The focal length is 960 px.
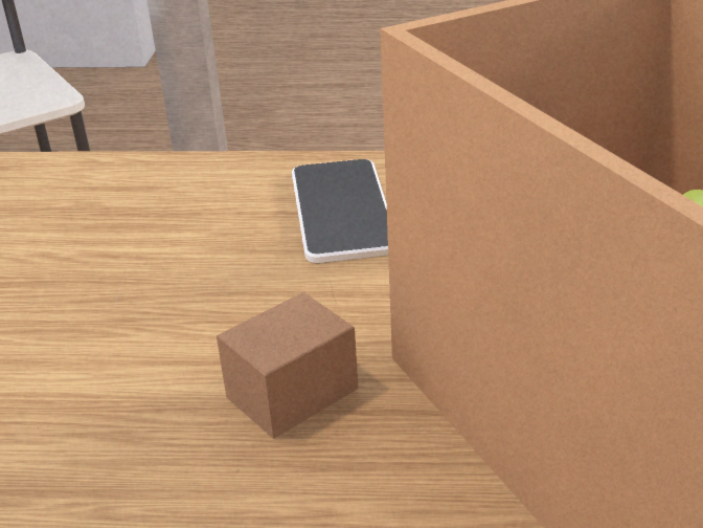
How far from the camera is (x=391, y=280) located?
583 mm

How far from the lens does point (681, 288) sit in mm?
344

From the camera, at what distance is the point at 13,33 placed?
2.44 m

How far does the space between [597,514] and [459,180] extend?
0.563 ft

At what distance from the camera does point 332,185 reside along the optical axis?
0.80 m

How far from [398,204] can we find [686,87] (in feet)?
0.64

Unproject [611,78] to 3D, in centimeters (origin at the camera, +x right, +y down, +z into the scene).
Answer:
(15.8, -11.3, 57.8)

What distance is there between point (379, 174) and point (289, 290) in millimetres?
182

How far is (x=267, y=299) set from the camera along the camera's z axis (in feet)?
2.24

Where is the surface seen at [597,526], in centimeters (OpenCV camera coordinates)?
(11.6, 12.3, 44.7)

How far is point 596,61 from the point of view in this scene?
1.858 ft

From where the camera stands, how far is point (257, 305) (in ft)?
2.22

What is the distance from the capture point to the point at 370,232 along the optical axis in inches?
28.91

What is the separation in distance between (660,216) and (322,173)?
1.630 feet

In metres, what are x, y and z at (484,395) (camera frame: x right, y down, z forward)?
(0.072, 0.071, 0.514)

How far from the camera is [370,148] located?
295.7 cm

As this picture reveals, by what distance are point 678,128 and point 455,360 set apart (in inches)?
8.25

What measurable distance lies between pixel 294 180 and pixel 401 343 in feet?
0.84
